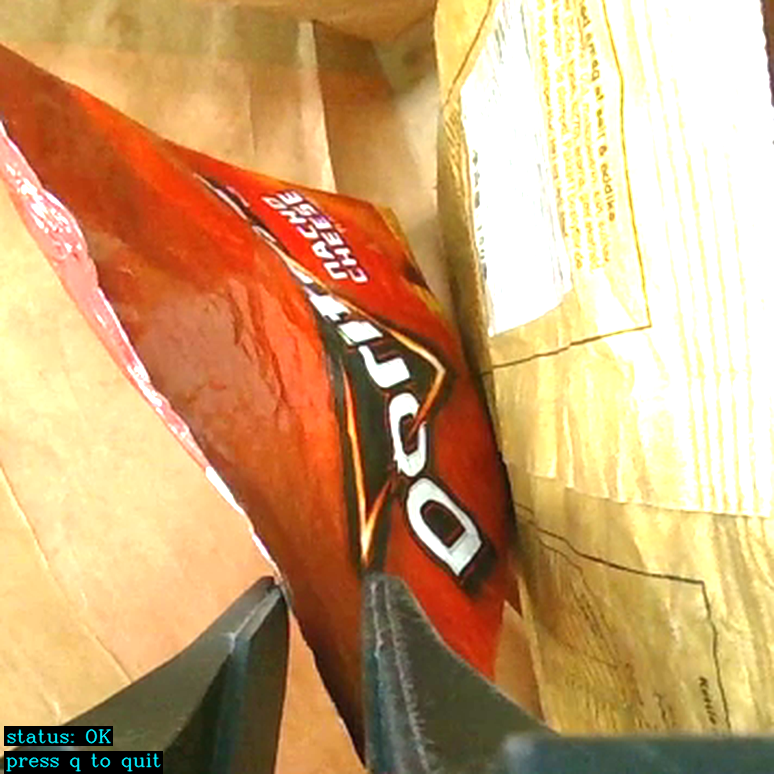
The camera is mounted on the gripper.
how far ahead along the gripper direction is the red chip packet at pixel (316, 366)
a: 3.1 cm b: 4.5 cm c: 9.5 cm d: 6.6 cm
b
